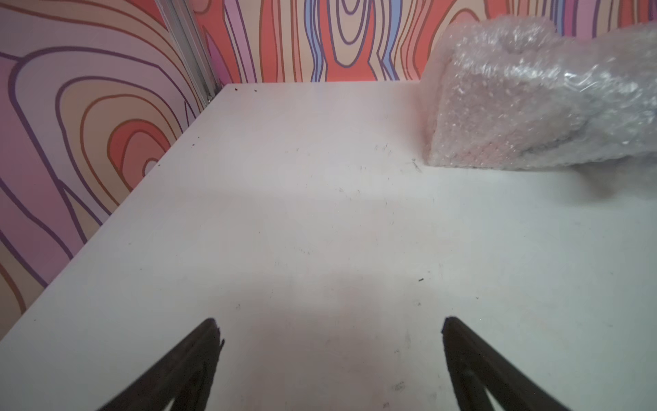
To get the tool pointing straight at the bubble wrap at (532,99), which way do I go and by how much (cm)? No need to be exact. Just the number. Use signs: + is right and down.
(+15, -8)
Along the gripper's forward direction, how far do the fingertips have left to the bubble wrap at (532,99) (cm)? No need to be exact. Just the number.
12
